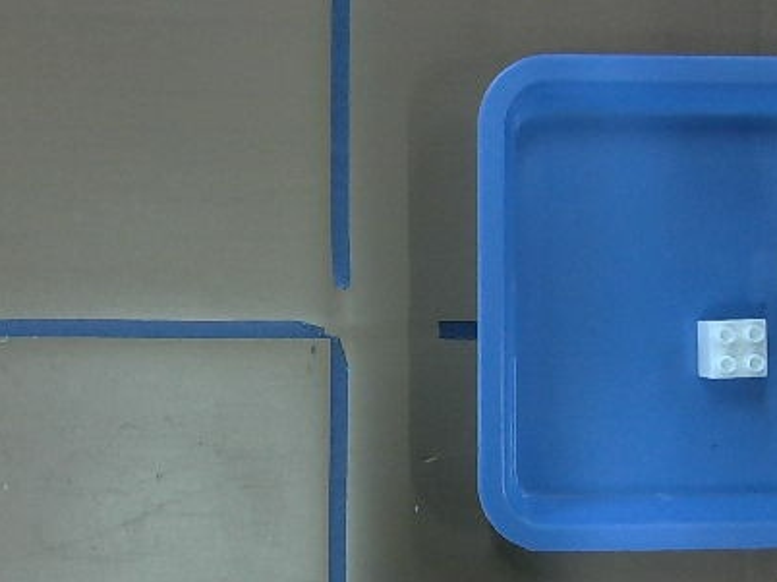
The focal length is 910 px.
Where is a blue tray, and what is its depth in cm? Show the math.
Position in the image: (524, 457)
Opposite edges: (747, 58), (747, 548)
Apparent span = 548 - 58 = 490 px
True span ~ 25.8 cm
Depth = focal length * true span / apparent span = 910 * 25.8 / 490 = 47.9 cm
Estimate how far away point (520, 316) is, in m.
0.505
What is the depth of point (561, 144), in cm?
49.3
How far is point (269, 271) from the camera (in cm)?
49.7
